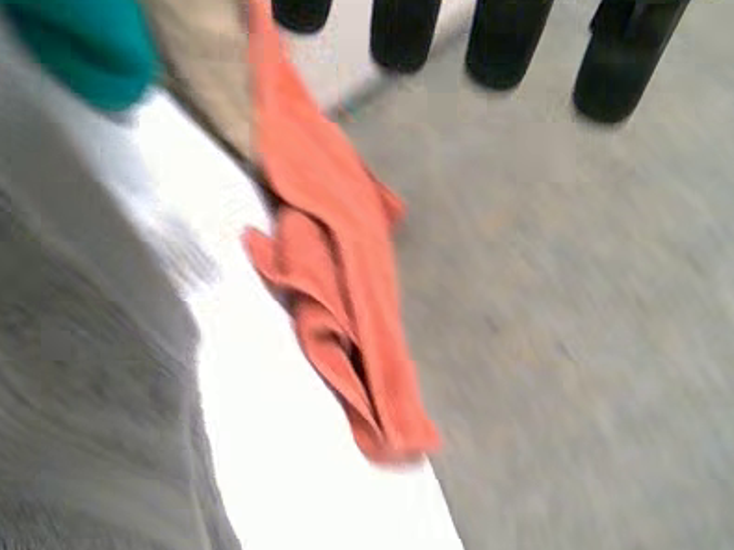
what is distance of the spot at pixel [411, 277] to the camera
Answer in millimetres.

738mm

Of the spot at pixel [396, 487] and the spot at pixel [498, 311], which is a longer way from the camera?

the spot at pixel [498, 311]

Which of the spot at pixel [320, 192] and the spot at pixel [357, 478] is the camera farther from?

the spot at pixel [320, 192]

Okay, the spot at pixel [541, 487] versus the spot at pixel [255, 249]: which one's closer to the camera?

the spot at pixel [255, 249]

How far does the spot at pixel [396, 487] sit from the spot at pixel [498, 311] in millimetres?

230mm

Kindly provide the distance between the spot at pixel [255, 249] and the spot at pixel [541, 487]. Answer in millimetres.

301mm

